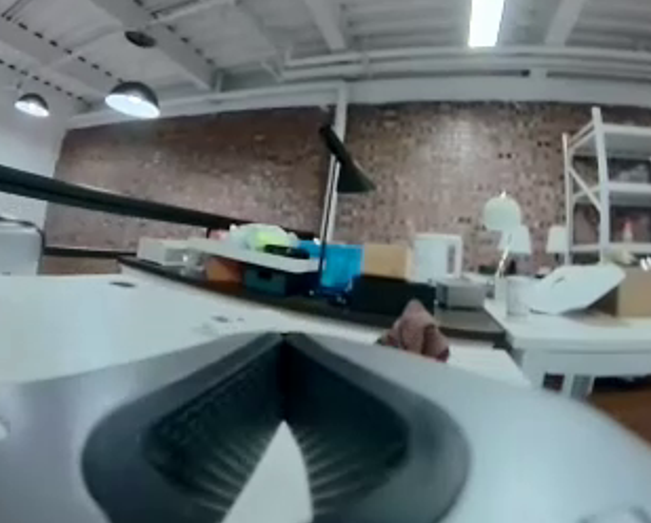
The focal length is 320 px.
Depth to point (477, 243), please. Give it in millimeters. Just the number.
2680
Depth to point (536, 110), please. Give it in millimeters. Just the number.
2454
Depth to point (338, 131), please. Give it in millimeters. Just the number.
2888
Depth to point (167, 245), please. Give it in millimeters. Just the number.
1029
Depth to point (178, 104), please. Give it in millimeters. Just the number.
3489
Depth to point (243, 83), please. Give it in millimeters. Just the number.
3378
